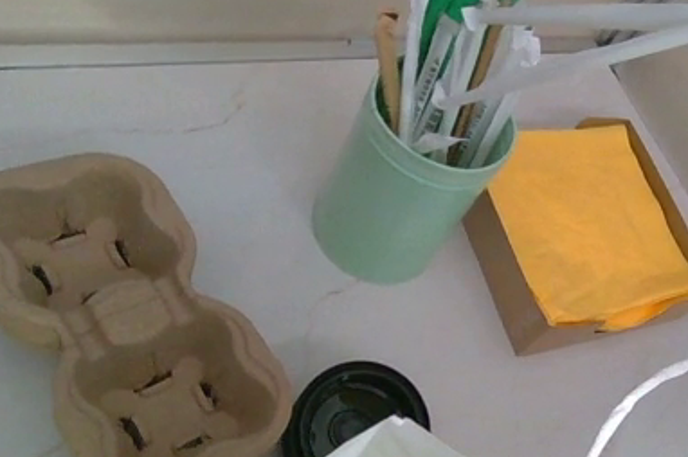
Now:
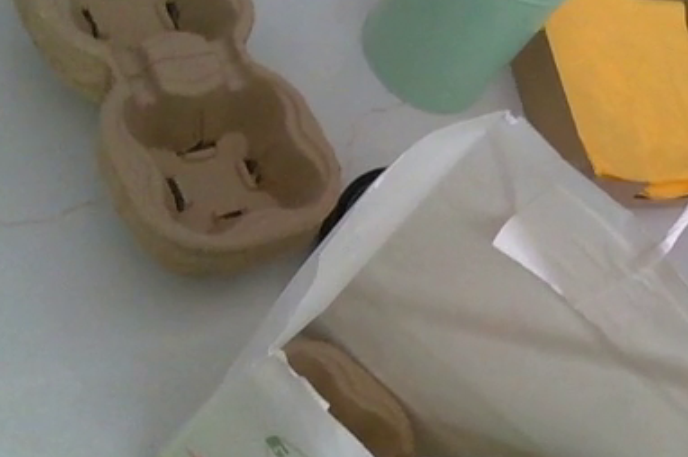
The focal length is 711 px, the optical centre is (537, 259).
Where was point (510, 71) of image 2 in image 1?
[461, 226]
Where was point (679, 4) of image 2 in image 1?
[621, 128]
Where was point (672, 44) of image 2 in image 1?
[617, 168]
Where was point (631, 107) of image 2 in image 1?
[581, 242]
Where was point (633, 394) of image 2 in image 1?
out of view
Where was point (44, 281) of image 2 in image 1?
out of view
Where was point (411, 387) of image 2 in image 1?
out of view
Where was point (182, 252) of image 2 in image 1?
out of view
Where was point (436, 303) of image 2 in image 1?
out of view
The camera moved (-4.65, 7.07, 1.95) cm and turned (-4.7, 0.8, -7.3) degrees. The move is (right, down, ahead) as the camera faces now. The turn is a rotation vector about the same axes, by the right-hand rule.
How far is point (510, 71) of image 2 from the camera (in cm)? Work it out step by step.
Same point in image 1: (461, 226)
Lens distortion: small
Without the rotation = (461, 226) rotated by (4.7, -0.8, 7.3) degrees = (459, 157)
Disparity in y = 157 - 71 = 86 px
Pixels from centre = 157 - 259 = -102 px
Depth = (focal length × move down - pixels from centre × move ahead) / disparity = (711 × 7.07 - (-102) × 1.95) / 86 = (5026.77 - (-198.9)) / 86 = 5225.67 / 86 = 60.8 cm
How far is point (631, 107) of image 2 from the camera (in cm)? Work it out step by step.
Same point in image 1: (581, 242)
Lens distortion: small
Without the rotation = (581, 242) rotated by (4.7, -0.8, 7.3) degrees = (577, 189)
Disparity in y = 189 - 107 = 82 px
Pixels from centre = 189 - 259 = -70 px
Depth = (focal length × move down - pixels from centre × move ahead) / disparity = (711 × 7.07 - (-70) × 1.95) / 82 = (5026.77 - (-136.5)) / 82 = 5163.27 / 82 = 63.0 cm
